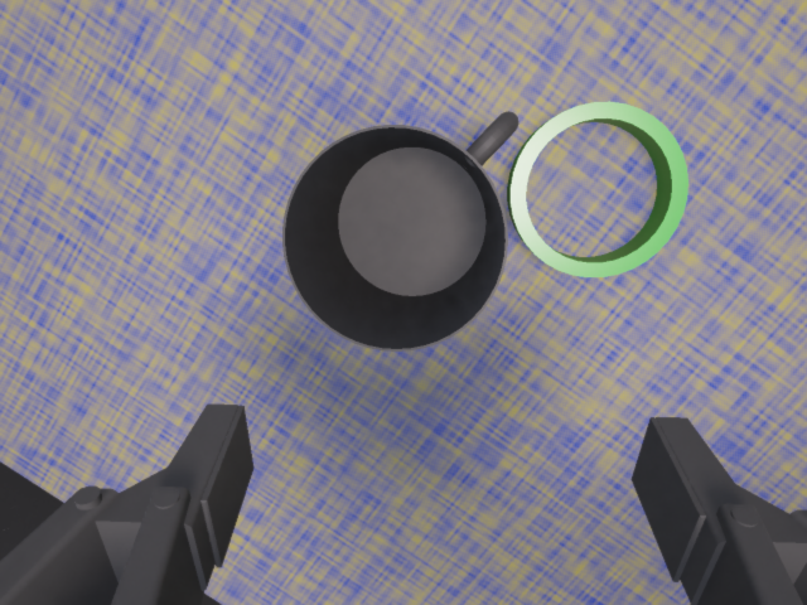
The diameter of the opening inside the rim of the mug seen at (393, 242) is 3.6in.
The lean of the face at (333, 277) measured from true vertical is 2°.
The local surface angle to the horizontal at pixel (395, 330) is 89°.
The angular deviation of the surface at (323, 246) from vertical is 2°.
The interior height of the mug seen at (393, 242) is 3.9in.
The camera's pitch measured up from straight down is 13°.
